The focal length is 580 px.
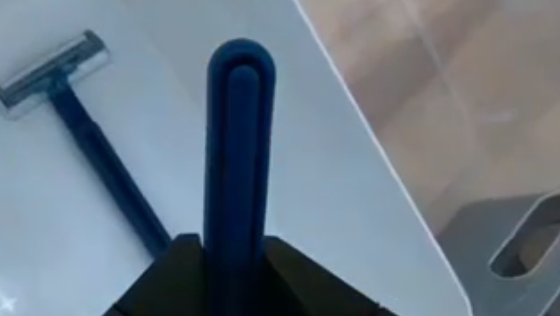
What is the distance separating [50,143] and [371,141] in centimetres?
11.1

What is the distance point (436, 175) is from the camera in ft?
1.053

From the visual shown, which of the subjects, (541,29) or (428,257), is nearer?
(428,257)

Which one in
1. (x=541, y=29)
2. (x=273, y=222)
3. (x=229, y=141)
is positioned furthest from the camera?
(x=541, y=29)

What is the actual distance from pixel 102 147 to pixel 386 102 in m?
0.153

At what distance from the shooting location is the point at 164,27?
218 mm

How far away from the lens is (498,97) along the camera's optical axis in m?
0.353

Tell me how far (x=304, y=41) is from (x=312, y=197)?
0.069 meters

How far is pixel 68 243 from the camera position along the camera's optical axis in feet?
0.666

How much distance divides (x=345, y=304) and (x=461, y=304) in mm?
144

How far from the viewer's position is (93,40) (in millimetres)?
199

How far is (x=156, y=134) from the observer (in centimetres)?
22.4

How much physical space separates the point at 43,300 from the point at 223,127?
14.5 centimetres

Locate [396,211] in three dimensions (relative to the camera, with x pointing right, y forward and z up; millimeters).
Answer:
(37, 200, -18)

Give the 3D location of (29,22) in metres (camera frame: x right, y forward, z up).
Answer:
(-0.090, 0.197, 0.049)

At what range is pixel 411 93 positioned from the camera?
31.3 centimetres

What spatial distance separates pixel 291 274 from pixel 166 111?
15.2 centimetres

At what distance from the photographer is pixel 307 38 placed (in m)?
0.175

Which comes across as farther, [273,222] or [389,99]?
[389,99]

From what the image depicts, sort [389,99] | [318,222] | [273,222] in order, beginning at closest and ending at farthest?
[318,222] → [273,222] → [389,99]

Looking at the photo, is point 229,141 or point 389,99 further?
point 389,99

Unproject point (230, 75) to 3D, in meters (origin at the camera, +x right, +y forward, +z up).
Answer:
(-0.007, 0.085, 0.012)

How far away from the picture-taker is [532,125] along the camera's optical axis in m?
0.370
